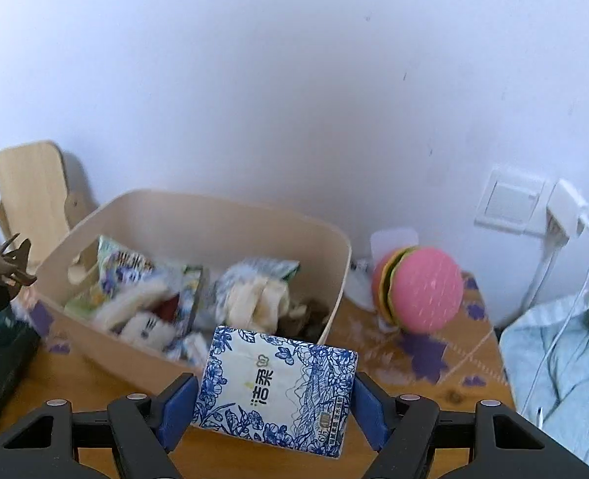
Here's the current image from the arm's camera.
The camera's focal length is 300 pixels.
What distance separates the surface at 65,425 from the camera?
Answer: 5.5 cm
Report the depth difference of the surface at 166,330 with respect to the surface at 43,458.
Answer: 22.8 cm
Quick one: depth of the surface at 268,438?
Answer: 10.0 cm
distance camera the surface at 66,413
Answer: 6.1 cm
Calculate the distance from the surface at 65,425 to the surface at 488,434.
Answer: 12.2 cm
How far away from the viewer does the surface at 51,289 sit?
Answer: 25.6 cm
